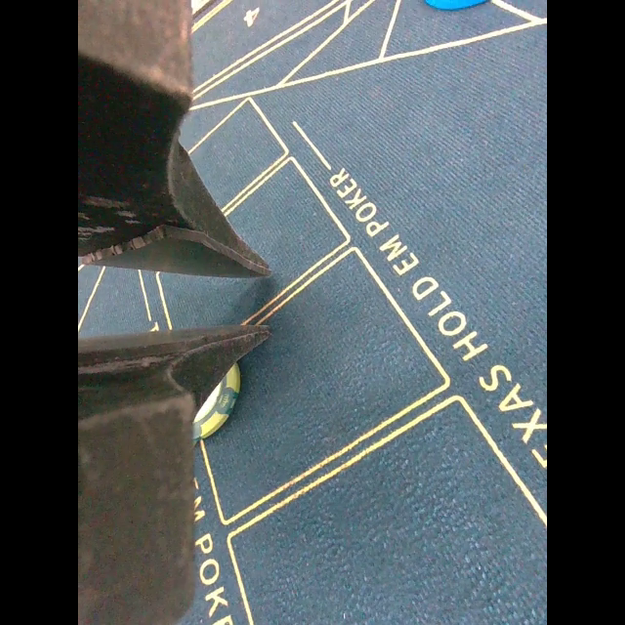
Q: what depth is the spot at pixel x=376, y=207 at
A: Roughly 14.2 centimeters
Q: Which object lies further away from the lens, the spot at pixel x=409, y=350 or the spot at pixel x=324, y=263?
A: The spot at pixel x=324, y=263
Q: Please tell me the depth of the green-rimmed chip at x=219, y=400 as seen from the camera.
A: Roughly 13.9 centimeters
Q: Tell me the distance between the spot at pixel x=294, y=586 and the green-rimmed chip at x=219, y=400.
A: Roughly 6.3 centimeters
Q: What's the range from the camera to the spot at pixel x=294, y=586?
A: Roughly 11.1 centimeters
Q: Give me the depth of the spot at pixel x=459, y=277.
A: Roughly 11.8 centimeters
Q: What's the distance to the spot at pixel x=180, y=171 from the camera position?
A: Roughly 6.9 centimeters
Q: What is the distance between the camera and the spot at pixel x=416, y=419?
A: Roughly 11.0 centimeters
